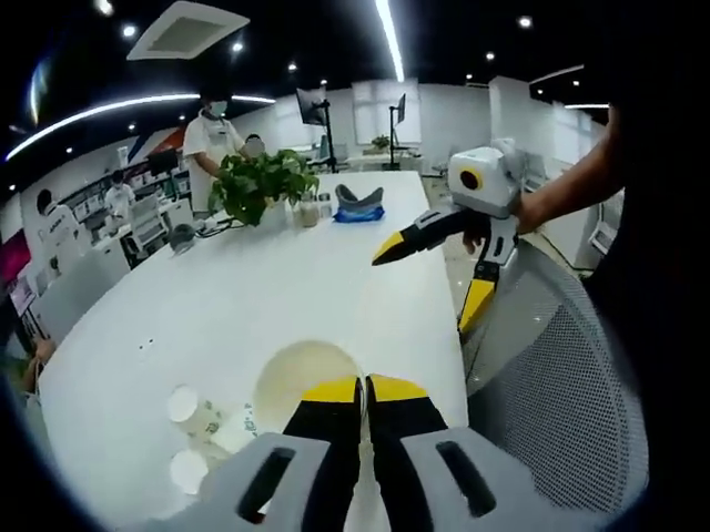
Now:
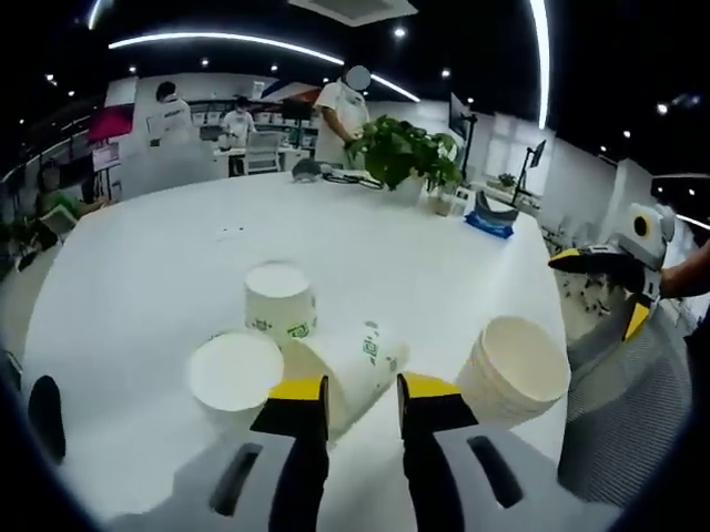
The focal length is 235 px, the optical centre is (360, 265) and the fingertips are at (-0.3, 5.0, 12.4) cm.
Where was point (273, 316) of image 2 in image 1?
[193, 426]
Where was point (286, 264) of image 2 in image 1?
[186, 386]
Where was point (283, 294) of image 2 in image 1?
[187, 416]
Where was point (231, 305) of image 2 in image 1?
[167, 428]
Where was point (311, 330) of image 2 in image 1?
[219, 422]
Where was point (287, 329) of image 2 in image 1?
[205, 430]
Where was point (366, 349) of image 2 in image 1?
[247, 427]
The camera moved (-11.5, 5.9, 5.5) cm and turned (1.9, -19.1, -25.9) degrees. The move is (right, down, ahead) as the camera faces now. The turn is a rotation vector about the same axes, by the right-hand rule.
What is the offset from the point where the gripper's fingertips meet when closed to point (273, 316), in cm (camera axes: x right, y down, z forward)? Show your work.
In image 1: (193, 426)
Lens distortion: too large to triangulate
Depth ≈ 15.5 cm
Right of the camera ≈ -6.1 cm
Down from the camera ≈ 3.6 cm
From the fingertips = (right, down, depth) - fingertips = (-6.1, 3.6, 15.5) - (-0.3, 5.0, 12.4) = (-5.8, -1.4, 3.1) cm
Is that point where the fingertips would close? no
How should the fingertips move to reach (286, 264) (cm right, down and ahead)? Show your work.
In image 1: (186, 386)
Lens distortion: too large to triangulate
Depth ≈ 19.0 cm
Right of the camera ≈ -6.2 cm
Down from the camera ≈ -0.1 cm
From the fingertips = (right, down, depth) - fingertips = (-6.2, -0.1, 19.0) - (-0.3, 5.0, 12.4) = (-5.9, -5.1, 6.6) cm
Is that point where the fingertips would close? no
